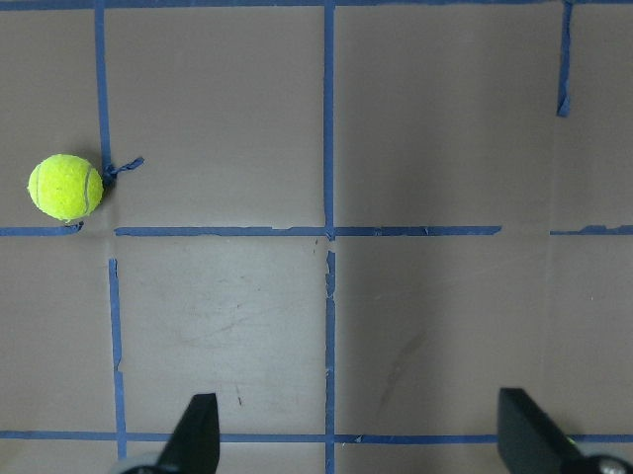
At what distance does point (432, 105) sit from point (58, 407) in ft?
1.77

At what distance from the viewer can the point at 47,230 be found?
19.90 inches

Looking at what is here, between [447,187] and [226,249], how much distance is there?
0.25m

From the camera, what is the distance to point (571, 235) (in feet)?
1.63

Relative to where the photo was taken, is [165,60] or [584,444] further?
[584,444]

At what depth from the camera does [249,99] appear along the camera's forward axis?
48.7cm

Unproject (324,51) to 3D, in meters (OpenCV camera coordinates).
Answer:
(0.006, -0.196, 0.480)

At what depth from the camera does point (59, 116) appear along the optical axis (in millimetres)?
492

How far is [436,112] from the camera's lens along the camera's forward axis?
1.589 feet

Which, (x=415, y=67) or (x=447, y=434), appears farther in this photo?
(x=447, y=434)

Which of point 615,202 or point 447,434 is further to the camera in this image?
point 447,434

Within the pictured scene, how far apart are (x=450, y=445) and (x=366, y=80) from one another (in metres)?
0.42

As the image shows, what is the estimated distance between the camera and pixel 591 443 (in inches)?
20.51

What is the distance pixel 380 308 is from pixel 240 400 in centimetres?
19.1

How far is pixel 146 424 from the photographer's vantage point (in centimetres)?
52.8

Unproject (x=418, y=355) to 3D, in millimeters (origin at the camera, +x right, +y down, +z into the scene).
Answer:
(112, 131, 513)

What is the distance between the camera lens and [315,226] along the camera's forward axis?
500 mm
